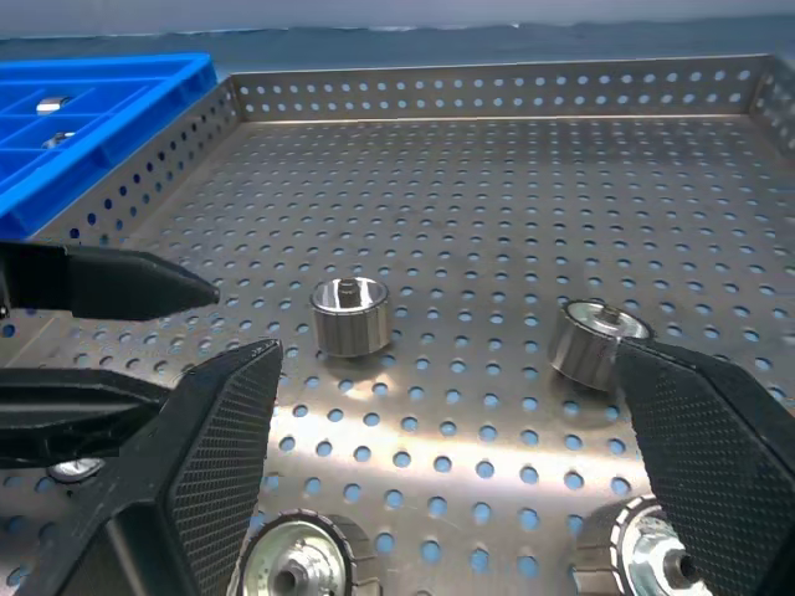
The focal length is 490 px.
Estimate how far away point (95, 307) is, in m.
0.18
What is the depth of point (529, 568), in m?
0.16
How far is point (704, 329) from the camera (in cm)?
22.0
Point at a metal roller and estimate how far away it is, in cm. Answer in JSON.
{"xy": [591, 328], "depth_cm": 18.5}
